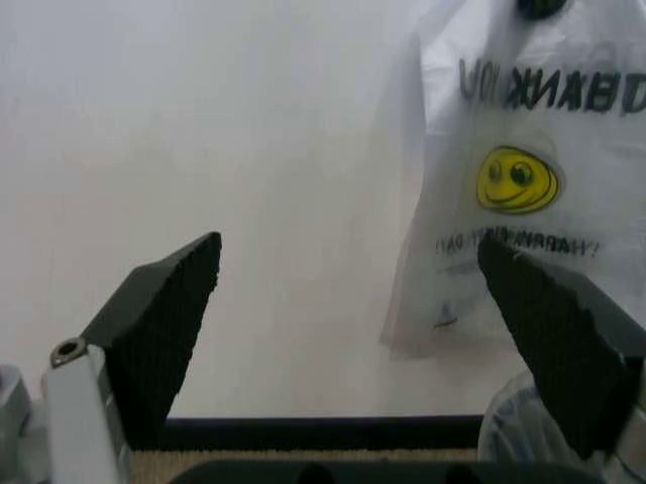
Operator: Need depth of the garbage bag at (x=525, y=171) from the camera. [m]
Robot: Approximately 0.405 meters.
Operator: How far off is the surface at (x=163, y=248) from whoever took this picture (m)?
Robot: Approximately 0.452 meters.
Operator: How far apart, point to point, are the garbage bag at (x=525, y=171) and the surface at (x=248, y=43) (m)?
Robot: Approximately 0.358 meters.
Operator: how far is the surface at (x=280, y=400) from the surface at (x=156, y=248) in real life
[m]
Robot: Approximately 0.258 meters.
